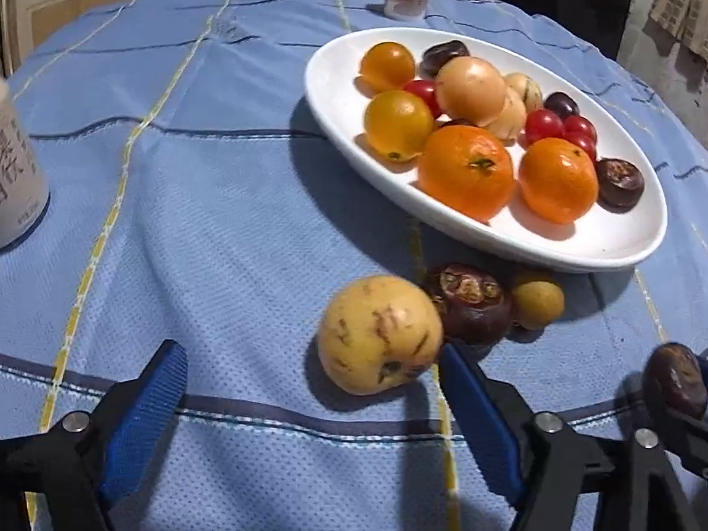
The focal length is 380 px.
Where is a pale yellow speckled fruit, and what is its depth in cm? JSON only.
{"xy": [378, 334], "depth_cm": 10.8}
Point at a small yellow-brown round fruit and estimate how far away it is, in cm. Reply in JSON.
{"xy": [537, 299], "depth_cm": 13.4}
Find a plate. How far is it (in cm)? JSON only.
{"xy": [335, 87], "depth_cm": 22.1}
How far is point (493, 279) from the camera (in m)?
0.14
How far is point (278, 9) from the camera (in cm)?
40.2
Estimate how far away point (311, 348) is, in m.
0.14
